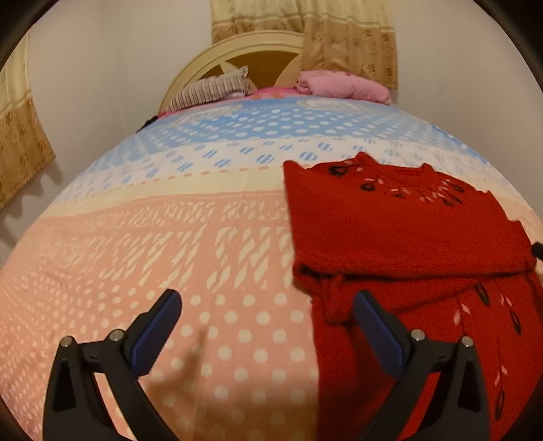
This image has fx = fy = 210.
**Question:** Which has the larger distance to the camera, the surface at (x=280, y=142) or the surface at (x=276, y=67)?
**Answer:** The surface at (x=276, y=67), I'd say.

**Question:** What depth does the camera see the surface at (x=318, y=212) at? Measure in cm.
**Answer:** 19.3 centimeters, roughly.

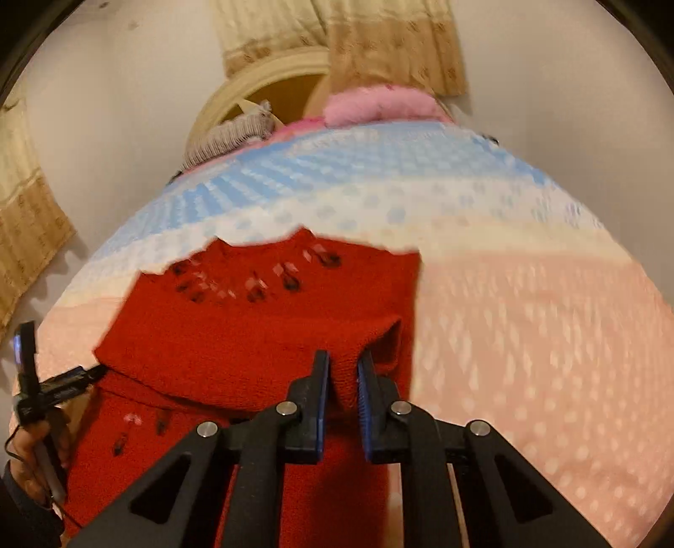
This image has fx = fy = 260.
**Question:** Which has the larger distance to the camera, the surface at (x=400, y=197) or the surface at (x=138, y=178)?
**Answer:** The surface at (x=138, y=178), I'd say.

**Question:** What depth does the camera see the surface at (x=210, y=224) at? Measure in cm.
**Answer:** 45.6 centimeters, roughly.

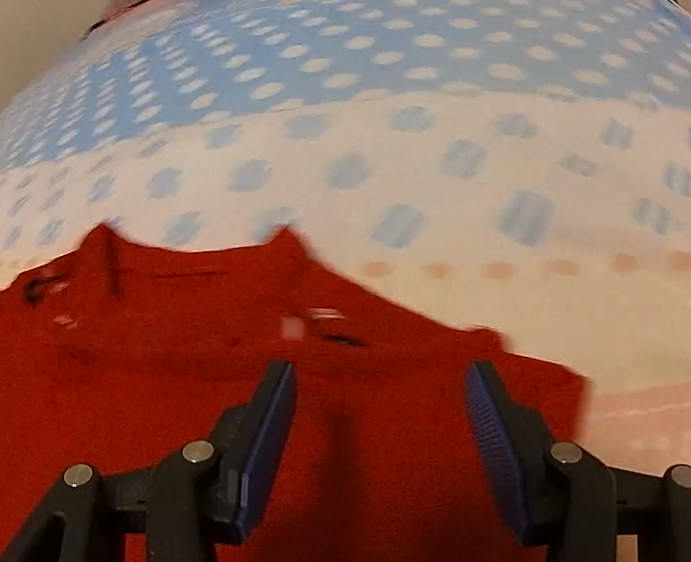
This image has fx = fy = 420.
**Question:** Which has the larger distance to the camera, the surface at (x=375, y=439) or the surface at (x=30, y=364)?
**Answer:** The surface at (x=30, y=364), I'd say.

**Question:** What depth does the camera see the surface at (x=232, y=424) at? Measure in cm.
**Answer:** 9.0 centimeters, roughly.

